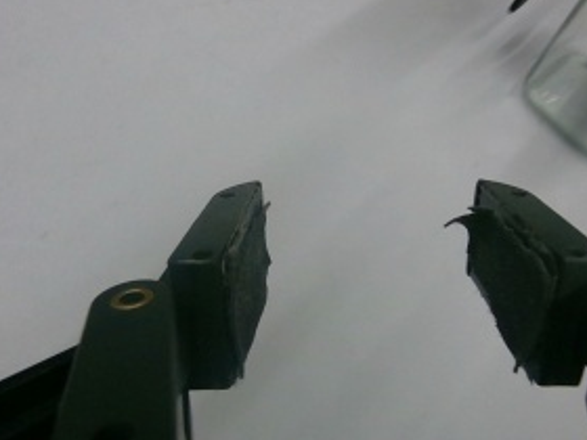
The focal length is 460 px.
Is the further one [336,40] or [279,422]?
[336,40]

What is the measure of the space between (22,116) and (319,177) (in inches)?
5.59

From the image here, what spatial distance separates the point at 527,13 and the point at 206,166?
0.222 meters

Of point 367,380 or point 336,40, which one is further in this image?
point 336,40

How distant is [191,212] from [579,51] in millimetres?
197

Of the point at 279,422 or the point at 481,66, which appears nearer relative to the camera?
the point at 279,422

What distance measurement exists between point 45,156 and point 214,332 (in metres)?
0.175

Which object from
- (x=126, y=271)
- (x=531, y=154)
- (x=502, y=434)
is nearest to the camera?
(x=502, y=434)

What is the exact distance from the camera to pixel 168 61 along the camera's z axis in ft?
0.794

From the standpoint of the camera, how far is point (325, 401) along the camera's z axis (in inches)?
6.89

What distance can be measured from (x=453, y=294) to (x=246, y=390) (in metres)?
0.096

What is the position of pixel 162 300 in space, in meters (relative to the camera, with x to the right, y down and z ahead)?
(-0.021, 0.013, 0.075)

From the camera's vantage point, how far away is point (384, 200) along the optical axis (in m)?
0.214

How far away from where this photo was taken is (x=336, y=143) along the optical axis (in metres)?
0.226

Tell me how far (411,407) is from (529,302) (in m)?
0.111

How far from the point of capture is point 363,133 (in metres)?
0.230

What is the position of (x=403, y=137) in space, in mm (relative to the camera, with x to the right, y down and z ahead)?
(57, -42, 230)

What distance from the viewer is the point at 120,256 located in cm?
19.8

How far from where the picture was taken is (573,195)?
0.219 meters

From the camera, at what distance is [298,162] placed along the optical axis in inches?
8.70

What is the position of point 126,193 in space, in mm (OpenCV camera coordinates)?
(-74, -12, 211)

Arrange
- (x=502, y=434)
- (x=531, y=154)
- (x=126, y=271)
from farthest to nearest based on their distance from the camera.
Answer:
(x=531, y=154)
(x=126, y=271)
(x=502, y=434)

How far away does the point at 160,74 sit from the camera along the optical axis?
0.238 meters
